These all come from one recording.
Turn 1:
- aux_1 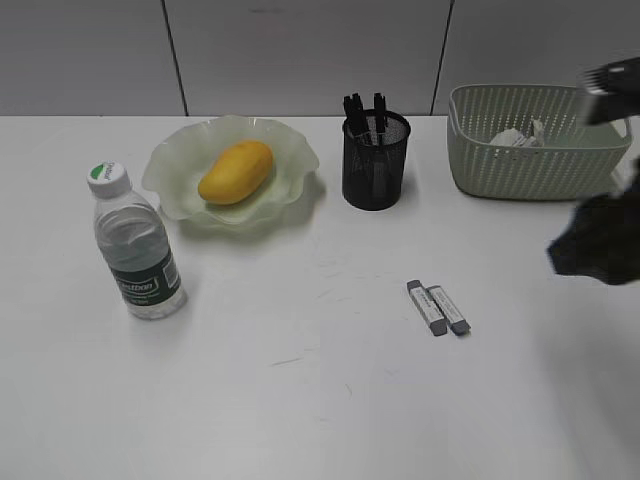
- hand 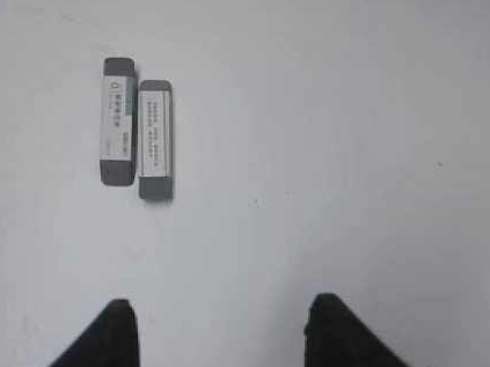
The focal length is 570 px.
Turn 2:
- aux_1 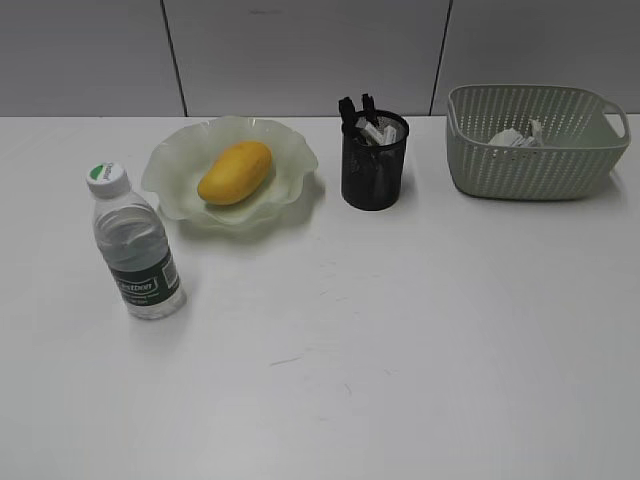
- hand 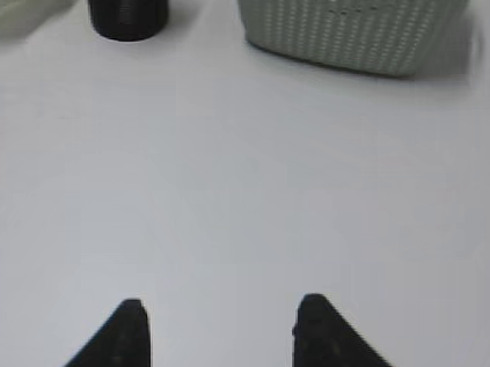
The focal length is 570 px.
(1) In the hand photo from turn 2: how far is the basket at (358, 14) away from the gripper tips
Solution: About 40.3 cm.
